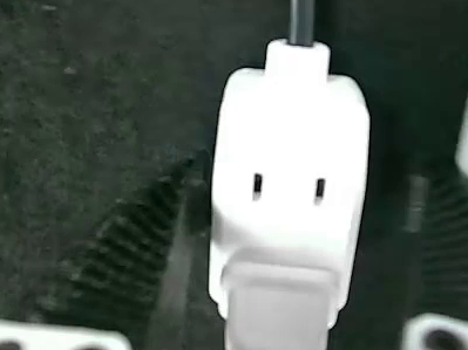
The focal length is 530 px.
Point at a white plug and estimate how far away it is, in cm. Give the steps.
Location: (292, 135)
Endpoints: (212, 207), (359, 219)
Apparent span = √((359 - 212)² + (219 - 207)²) = 147 px
Physical span ≈ 2.9 cm
Depth = focal length × physical span / apparent span = 530 × 2.9 / 147 = 10.5 cm
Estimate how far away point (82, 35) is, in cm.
11.3
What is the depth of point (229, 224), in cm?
10.4
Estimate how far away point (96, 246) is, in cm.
9.7
